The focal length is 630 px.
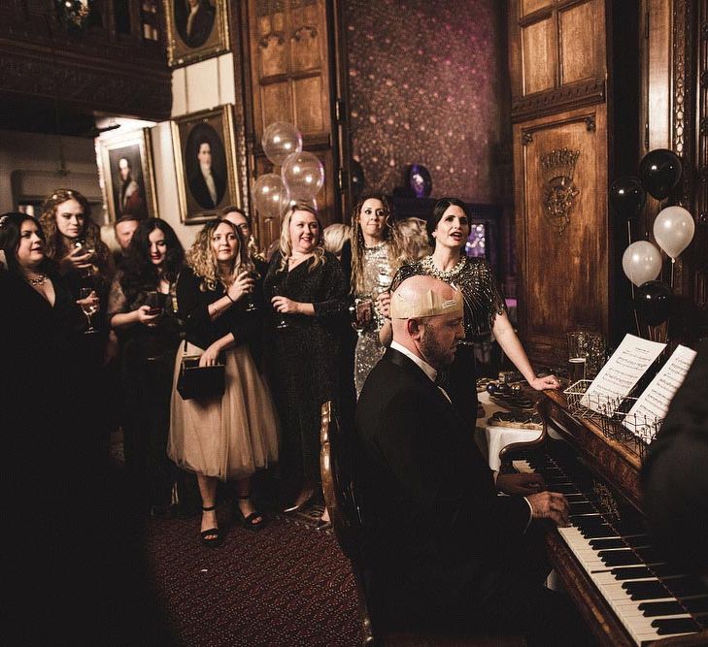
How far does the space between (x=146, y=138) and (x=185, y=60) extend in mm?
1014

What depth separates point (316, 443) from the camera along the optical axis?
12.8 feet

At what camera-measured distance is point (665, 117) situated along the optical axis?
3893 millimetres

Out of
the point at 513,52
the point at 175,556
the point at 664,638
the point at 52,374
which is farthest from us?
the point at 513,52

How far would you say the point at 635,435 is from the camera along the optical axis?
1753 millimetres

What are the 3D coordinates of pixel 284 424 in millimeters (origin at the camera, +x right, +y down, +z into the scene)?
(-457, 661, 4090)

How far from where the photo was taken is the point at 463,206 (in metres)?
3.22

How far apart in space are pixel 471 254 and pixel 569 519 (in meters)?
8.25

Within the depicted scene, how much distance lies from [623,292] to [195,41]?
4.98 metres

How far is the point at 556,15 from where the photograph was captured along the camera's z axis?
177 inches

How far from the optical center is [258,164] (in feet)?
20.5

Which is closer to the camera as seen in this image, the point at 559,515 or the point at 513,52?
the point at 559,515

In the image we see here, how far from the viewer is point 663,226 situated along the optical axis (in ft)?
11.7

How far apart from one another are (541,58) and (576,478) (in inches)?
141

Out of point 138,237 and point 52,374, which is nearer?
point 52,374

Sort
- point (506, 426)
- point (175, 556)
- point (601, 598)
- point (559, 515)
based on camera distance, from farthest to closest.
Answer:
1. point (175, 556)
2. point (506, 426)
3. point (559, 515)
4. point (601, 598)

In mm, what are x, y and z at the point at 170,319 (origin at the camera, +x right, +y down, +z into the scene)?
(-1201, -25, 4090)

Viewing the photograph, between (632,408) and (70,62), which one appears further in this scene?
(70,62)

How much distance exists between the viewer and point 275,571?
3.31 m

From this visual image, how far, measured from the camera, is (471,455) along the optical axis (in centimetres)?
182

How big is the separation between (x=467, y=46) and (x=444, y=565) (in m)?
9.28

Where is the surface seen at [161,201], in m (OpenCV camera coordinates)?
(-2.22, -1.41, 7.22)

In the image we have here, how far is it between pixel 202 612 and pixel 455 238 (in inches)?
86.3
